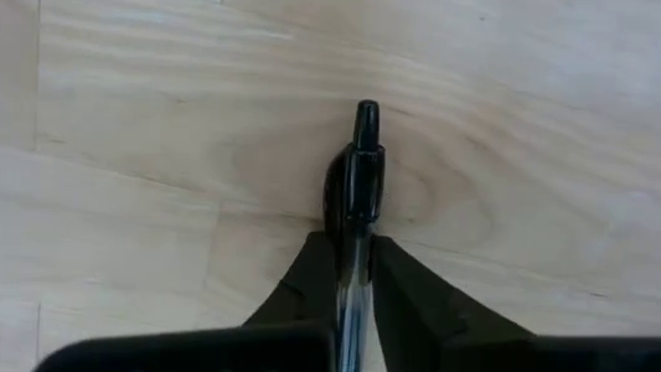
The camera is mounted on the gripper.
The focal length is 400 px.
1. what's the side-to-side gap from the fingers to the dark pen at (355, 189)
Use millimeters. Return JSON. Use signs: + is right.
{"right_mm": -2}
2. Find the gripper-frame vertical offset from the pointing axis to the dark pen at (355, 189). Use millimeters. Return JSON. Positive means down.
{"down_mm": -19}
